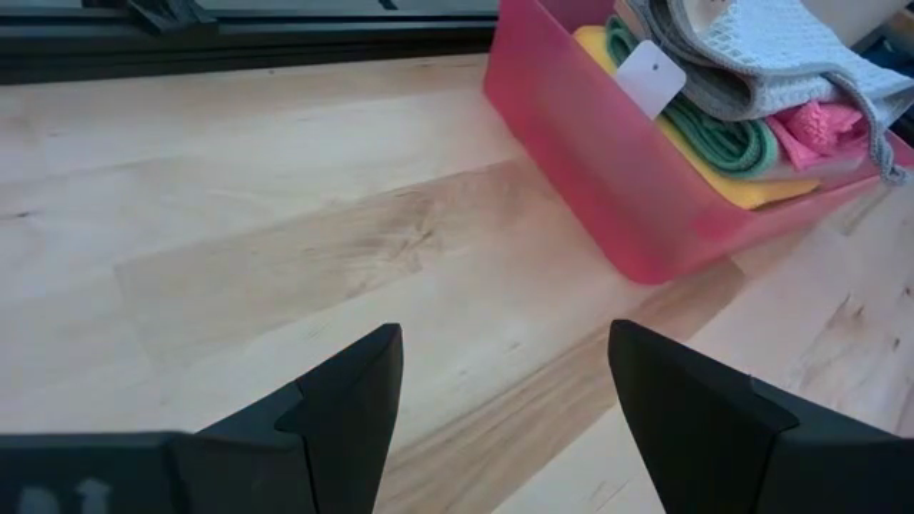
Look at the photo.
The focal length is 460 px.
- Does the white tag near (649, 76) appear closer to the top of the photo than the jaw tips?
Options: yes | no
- yes
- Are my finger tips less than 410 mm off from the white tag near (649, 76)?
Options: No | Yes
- Yes
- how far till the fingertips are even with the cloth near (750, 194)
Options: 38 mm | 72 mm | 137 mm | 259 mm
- 137 mm
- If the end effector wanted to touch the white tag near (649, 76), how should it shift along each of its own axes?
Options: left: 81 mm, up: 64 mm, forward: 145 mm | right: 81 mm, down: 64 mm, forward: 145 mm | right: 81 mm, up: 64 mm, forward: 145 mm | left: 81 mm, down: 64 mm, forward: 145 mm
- right: 81 mm, up: 64 mm, forward: 145 mm
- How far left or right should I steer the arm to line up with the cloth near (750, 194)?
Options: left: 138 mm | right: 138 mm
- right: 138 mm
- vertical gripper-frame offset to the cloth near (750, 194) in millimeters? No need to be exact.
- up: 7 mm
